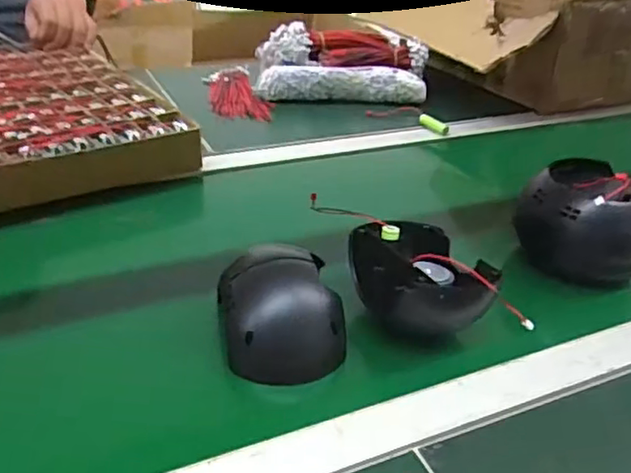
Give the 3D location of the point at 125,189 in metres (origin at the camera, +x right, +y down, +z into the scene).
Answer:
(-0.212, -0.052, 0.700)

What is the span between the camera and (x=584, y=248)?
57.9 cm

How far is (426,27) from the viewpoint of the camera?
3.438 feet

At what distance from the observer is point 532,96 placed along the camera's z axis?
37.96 inches

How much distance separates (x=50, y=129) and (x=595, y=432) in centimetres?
61.6

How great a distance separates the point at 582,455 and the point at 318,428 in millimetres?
176

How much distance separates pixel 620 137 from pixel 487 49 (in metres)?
0.35

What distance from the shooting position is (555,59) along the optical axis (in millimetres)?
948

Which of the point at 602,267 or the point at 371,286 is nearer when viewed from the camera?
the point at 371,286

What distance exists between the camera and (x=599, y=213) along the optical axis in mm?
575

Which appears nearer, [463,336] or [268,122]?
[463,336]

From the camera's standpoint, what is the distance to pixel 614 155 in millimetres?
1127

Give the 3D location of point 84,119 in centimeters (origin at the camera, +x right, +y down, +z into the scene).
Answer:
(-27.1, -13.7, 73.4)

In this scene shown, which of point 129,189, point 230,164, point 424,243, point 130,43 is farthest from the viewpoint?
point 130,43

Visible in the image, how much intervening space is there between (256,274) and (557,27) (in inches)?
27.23

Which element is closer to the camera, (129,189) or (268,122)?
(129,189)

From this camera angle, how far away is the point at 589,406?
1.485 ft

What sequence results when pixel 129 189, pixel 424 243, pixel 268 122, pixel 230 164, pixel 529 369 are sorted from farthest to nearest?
pixel 268 122 > pixel 230 164 > pixel 129 189 > pixel 424 243 > pixel 529 369

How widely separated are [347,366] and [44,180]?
0.36 meters

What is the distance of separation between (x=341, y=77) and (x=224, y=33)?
2.389 ft

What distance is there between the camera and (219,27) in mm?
1578

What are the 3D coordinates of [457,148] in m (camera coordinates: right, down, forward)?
(0.264, -0.163, 1.163)

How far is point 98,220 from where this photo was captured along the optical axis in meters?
0.68
